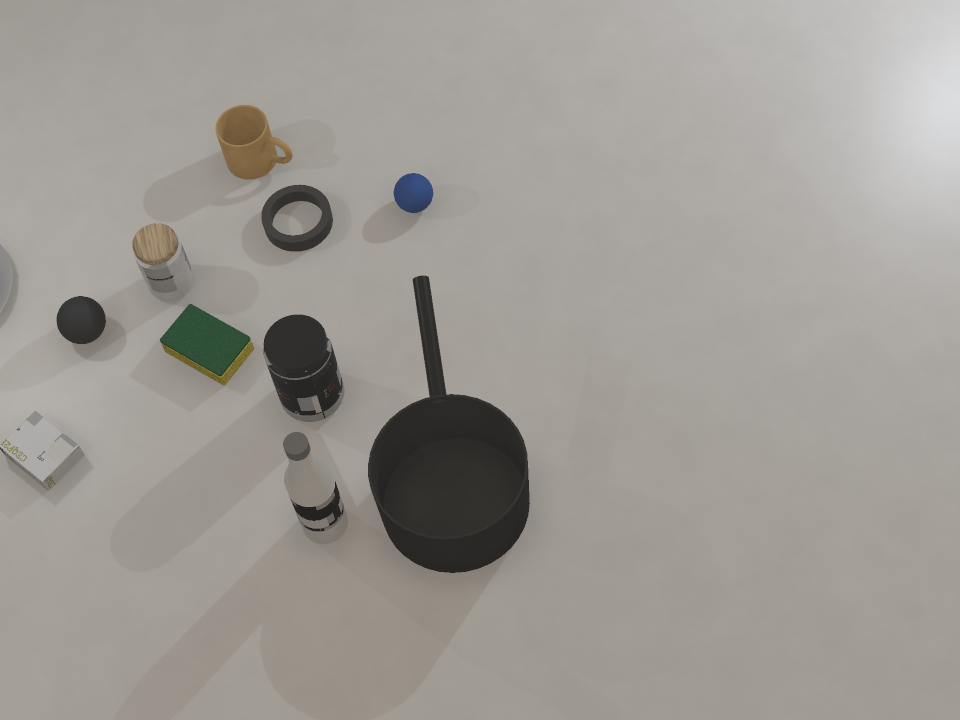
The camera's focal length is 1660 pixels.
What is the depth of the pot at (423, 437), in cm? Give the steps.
True size ≈ 17.2 cm
Edge pixels: (368, 470), (485, 401)
Apparent size = √((485 - 368)² + (470 - 401)²) = 136 px
Distance = focal length × true size / apparent size = 1660 × 17.2 / 136 = 209.9 cm
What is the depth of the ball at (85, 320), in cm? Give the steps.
True size ≈ 6.4 cm
Edge pixels: (57, 320), (105, 320)
Apparent size = 105 - 57 = 48 px
Distance = focal length × true size / apparent size = 1660 × 6.4 / 48 = 221.3 cm
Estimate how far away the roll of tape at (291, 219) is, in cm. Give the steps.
True size ≈ 9.8 cm
Edge pixels: (264, 229), (329, 207)
Apparent size = √((329 - 264)² + (229 - 207)²) = 69 px
Distance = focal length × true size / apparent size = 1660 × 9.8 / 69 = 235.8 cm
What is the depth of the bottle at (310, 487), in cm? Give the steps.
True size ≈ 5.7 cm
Edge pixels: (289, 495), (334, 479)
Apparent size = √((334 - 289)² + (495 - 479)²) = 48 px
Distance = focal length × true size / apparent size = 1660 × 5.7 / 48 = 197.1 cm
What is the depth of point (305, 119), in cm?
249.4
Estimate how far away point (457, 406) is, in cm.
213.4
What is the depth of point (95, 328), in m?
2.286
